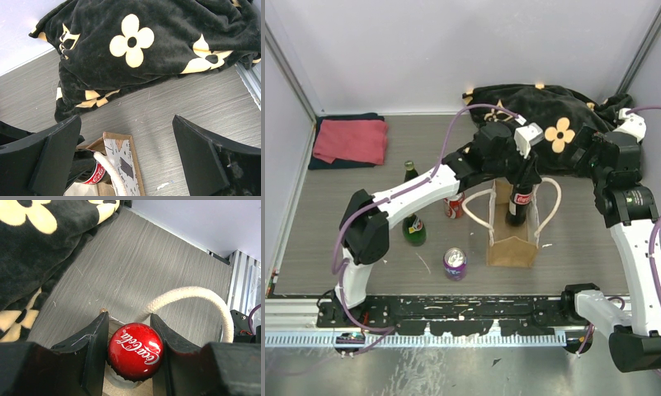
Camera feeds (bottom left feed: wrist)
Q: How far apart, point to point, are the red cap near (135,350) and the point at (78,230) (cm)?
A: 28.9 cm
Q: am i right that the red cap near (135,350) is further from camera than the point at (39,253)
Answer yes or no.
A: No
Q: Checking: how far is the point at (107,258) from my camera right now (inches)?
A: 15.6 in
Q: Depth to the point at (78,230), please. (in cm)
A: 30.4 cm
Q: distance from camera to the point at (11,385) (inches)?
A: 1.2 in
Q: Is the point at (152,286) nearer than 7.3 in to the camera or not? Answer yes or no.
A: No
